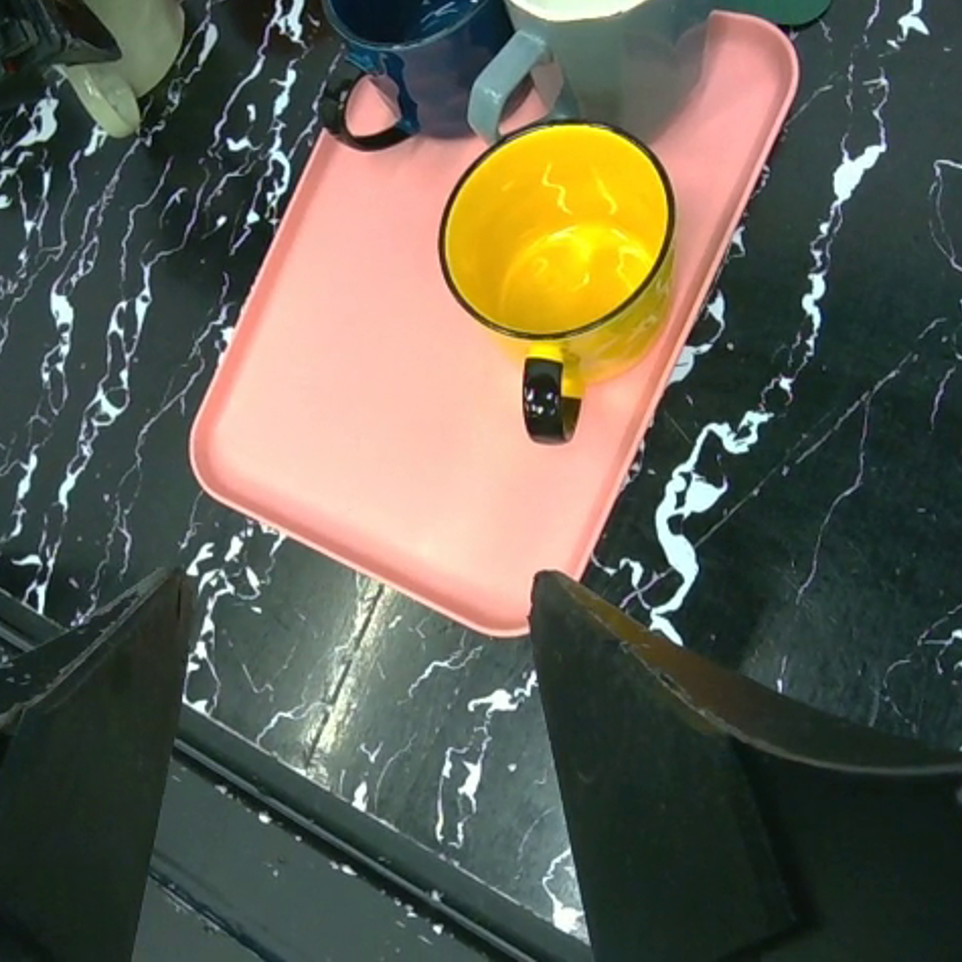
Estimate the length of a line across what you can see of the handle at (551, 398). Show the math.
Physical size ≈ 3.1 cm
Edges: (551, 361), (551, 442)
Size in pixels = 442 - 361 = 81 px
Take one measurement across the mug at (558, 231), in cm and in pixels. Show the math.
Physical size ≈ 10.8 cm
Edges: (508, 138), (631, 364)
Size in pixels = √((631 - 508)² + (364 - 138)²) = 257 px
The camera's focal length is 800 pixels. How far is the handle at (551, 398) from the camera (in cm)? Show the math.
Depth = focal length · physical size / size in pixels = 800 · 3.1 / 81 = 30.6 cm
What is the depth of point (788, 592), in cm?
33.0
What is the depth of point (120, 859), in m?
0.107
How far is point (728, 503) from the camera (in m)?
0.343
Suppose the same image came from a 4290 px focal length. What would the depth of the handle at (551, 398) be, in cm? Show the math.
Depth = focal length · physical size / size in pixels = 4290 · 3.1 / 81 = 164.2 cm
